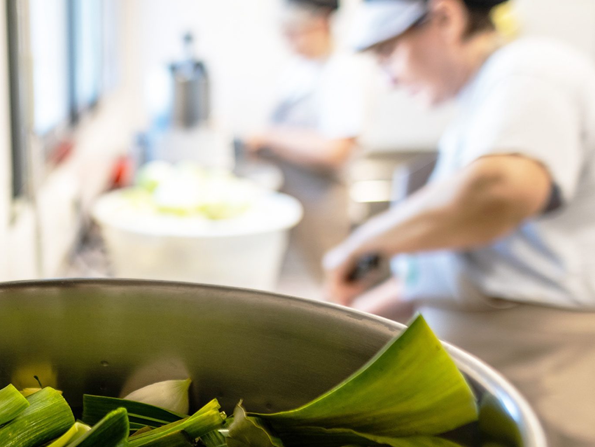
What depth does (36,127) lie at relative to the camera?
44.0 inches

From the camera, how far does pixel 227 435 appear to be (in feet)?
1.01

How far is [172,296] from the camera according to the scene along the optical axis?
1.25 ft

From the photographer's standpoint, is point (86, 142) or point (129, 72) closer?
point (86, 142)

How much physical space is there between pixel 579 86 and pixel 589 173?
0.16 metres

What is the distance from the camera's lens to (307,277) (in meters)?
2.10

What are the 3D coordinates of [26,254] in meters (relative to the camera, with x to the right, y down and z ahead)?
(-0.42, 0.05, 1.01)

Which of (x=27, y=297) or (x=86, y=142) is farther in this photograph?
(x=86, y=142)

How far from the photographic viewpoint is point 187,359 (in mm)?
382

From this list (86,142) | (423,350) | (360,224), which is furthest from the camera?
(360,224)

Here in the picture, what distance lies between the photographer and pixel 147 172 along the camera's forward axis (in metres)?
1.49

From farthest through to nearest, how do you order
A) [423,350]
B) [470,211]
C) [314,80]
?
[314,80] > [470,211] > [423,350]

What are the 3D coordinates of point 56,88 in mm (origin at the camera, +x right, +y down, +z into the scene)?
(-680, -381, 1830)

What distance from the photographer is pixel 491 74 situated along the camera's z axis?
1093 mm

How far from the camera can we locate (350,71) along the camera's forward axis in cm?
211

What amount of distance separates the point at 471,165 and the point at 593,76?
255 millimetres

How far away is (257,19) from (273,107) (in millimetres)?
481

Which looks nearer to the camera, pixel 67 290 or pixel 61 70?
pixel 67 290

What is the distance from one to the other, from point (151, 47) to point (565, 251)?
298 cm

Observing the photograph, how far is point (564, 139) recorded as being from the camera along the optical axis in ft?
3.34

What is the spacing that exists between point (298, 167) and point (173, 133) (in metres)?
0.66

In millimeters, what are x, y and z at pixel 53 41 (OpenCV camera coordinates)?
(-730, -544, 1941)

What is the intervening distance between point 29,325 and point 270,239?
0.84m
